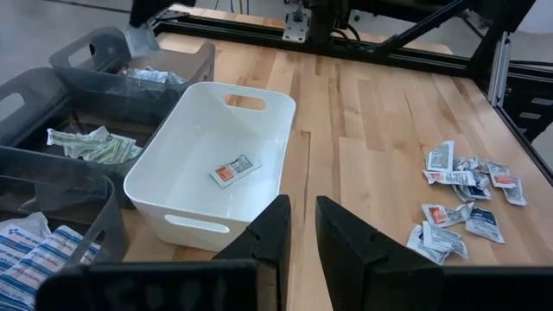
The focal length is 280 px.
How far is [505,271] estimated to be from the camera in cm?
3.6

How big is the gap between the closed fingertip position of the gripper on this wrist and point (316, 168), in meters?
0.283

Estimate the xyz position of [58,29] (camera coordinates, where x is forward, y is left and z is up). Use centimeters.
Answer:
(252.6, 201.3, 117.2)

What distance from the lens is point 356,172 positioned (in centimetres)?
39.0

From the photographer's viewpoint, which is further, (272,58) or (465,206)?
(272,58)

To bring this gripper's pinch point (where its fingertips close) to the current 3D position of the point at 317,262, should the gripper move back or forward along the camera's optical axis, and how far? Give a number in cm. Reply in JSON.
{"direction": "forward", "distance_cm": 18.4}

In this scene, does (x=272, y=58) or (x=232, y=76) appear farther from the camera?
(x=272, y=58)

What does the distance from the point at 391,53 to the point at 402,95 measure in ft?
0.477

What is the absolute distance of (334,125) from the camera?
0.461 m

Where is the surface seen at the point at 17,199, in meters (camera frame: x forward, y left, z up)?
(0.288, 0.271, -0.043)

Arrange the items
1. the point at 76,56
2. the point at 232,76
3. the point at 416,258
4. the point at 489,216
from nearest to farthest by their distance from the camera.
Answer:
the point at 416,258, the point at 489,216, the point at 76,56, the point at 232,76

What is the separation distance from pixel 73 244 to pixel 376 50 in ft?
2.092

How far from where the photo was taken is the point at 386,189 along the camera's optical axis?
374 millimetres

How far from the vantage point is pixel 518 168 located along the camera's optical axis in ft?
1.416

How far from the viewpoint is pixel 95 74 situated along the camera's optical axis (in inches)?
13.97

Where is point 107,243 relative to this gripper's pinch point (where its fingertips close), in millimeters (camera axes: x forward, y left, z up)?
(126, 156, -53)

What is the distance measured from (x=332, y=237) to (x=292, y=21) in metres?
0.713

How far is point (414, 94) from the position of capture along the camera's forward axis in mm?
558

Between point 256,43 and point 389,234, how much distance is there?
50.8 cm

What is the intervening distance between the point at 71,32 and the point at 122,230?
3097 mm

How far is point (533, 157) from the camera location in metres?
0.453

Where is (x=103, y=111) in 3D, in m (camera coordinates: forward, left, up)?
(0.392, 0.248, 0.065)

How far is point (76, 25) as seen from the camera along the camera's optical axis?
2.623 m

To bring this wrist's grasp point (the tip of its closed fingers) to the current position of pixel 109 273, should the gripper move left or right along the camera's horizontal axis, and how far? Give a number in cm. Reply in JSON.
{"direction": "left", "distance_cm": 3.2}

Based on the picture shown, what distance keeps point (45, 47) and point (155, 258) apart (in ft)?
9.467

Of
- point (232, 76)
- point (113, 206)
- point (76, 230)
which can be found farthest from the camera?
point (232, 76)

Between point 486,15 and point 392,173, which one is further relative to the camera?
point 486,15
